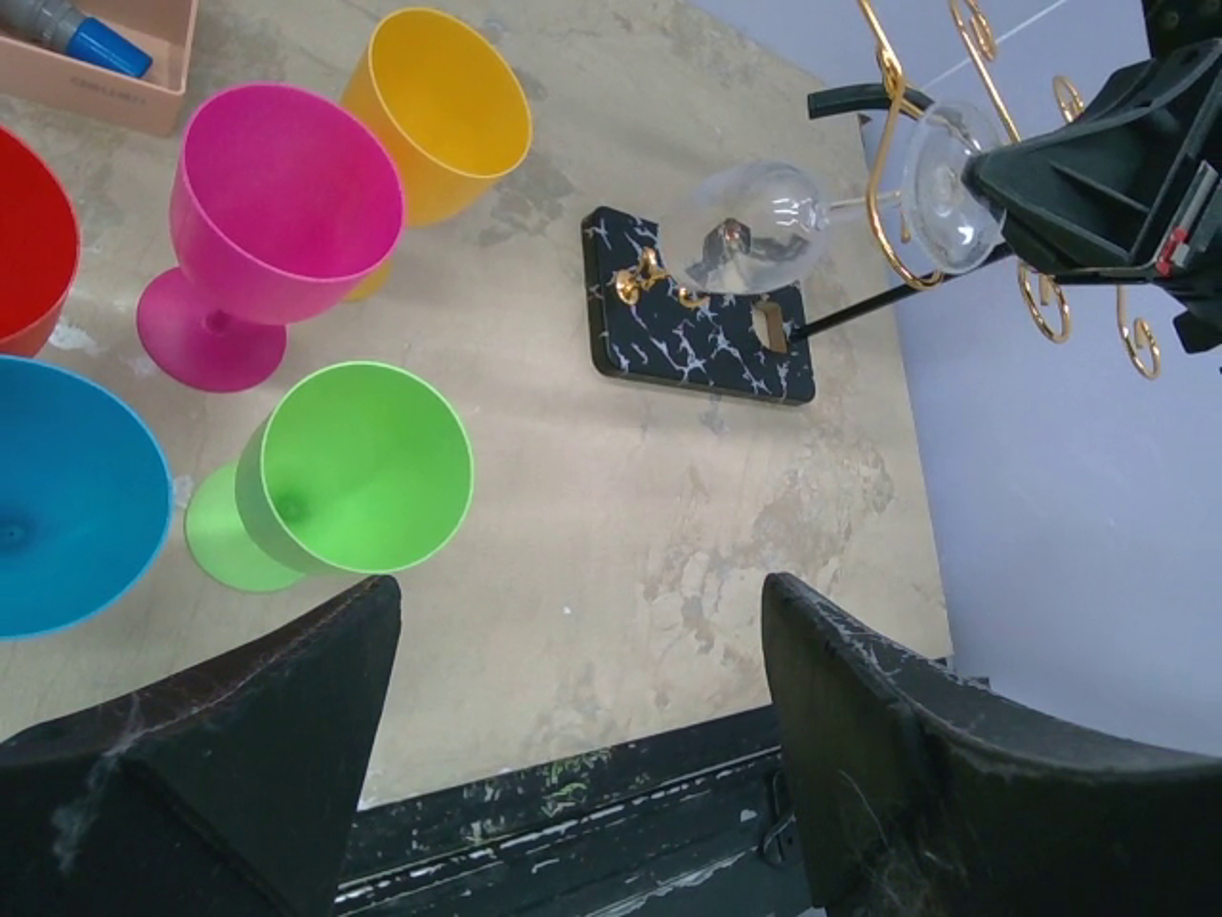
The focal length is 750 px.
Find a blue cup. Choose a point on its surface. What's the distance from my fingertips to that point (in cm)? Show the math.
Where the fingertips would meet: pixel (579, 590), depth: about 14.8 cm
Blue cup: pixel (86, 488), depth: about 27.5 cm
Forward = object depth - fingertip depth = 27.5 - 14.8 = 12.7 cm
Right of the fingertips: about -19.2 cm
Down from the fingertips: about -1.6 cm
Total distance = sqrt(forward^2 + right^2 + down^2) = sqrt(12.7^2 + (-19.2)^2 + (-1.6)^2) = 23.1 cm
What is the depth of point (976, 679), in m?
0.851
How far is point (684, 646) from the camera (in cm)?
58.7
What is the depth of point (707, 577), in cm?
61.7
